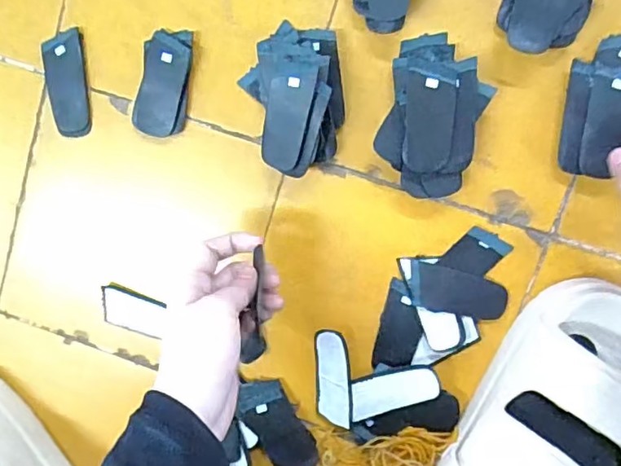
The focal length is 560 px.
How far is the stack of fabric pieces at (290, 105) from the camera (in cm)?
39.5
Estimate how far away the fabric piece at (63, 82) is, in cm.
43.0
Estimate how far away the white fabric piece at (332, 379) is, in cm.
43.6
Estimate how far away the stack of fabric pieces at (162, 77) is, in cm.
41.7
